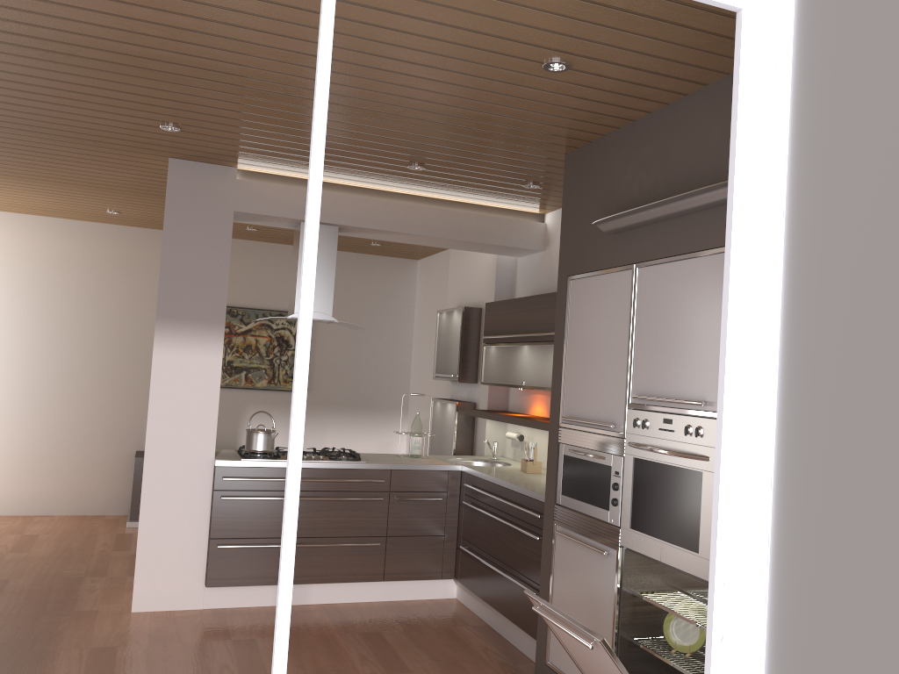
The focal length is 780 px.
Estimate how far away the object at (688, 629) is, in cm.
324.7
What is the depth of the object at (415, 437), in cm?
551.8
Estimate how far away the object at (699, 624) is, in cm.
328.6
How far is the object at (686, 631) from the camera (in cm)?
322.8
